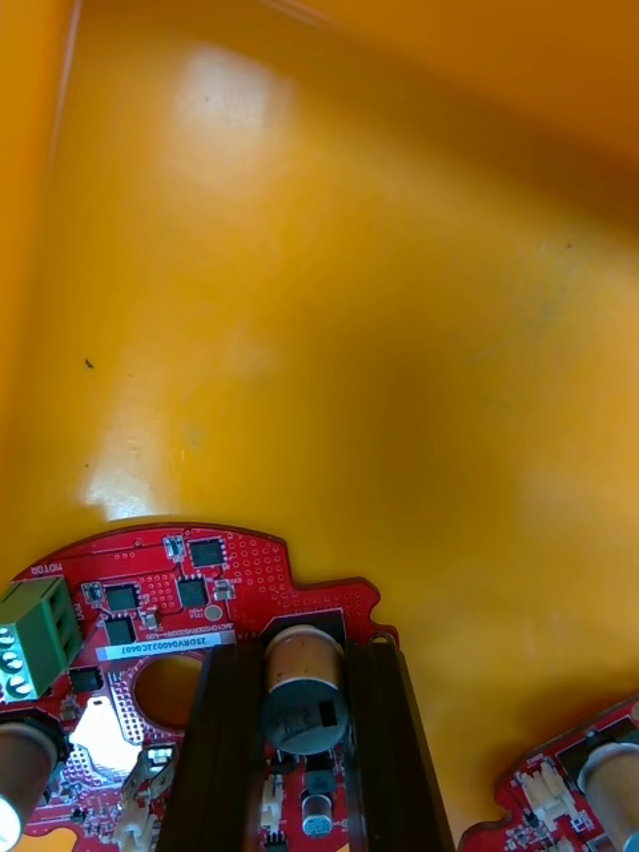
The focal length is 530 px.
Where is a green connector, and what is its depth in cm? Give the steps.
Pixel: (37, 637)
Edge pixels: (41, 578), (41, 698)
Span in the image = 698 − 578 = 120 px
Actual span ≈ 2.1 cm
Depth = focal length × actual span / span in the image = 530 × 2.1 / 120 = 9.3 cm
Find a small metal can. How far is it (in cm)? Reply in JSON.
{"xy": [302, 686], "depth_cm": 8.8}
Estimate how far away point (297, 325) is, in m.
0.084
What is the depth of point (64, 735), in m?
0.113
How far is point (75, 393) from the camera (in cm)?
9.0
